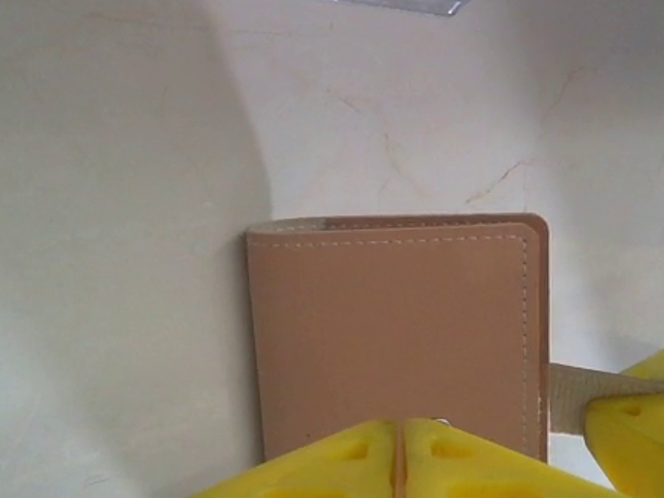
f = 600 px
Pixel column 616, row 93 has a depth from the camera of 10.4 inches.
Pixel column 32, row 471 and pixel column 515, row 29 sit about 7.9 inches from each other.
For pixel column 515, row 29 versus pixel column 37, row 266, closer to the camera is pixel column 37, row 266.
The range from the camera to pixel column 28, row 50 is 4.9 inches.
Along the camera's viewing axis, pixel column 614, row 349 is 11.6 inches out.
Pixel column 111, row 447 has a depth from the camera of 5.8 inches.
Pixel column 32, row 471 lies at roughly 5.4 inches from the camera.
